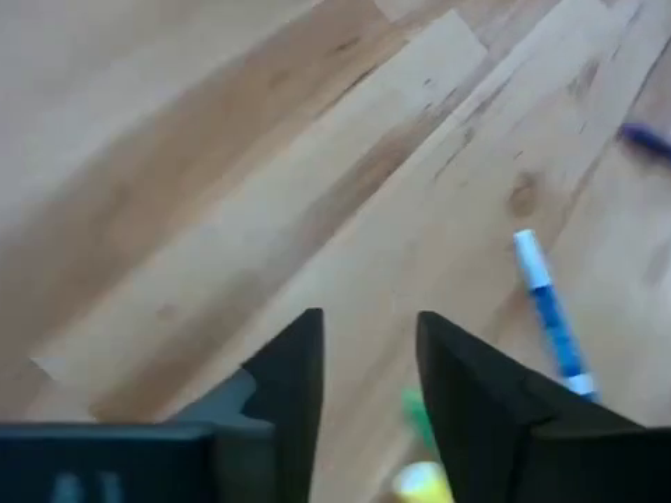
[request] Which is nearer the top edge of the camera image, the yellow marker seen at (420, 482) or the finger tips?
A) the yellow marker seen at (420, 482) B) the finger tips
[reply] B)
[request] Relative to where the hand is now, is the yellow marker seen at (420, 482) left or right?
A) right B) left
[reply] A)
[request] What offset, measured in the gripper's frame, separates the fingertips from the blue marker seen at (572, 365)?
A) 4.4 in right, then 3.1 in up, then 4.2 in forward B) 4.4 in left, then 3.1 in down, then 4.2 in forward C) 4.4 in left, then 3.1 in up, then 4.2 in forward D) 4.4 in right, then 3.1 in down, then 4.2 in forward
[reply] D)
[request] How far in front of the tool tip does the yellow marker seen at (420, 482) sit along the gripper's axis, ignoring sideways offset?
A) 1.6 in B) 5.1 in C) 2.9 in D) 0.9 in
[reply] A)
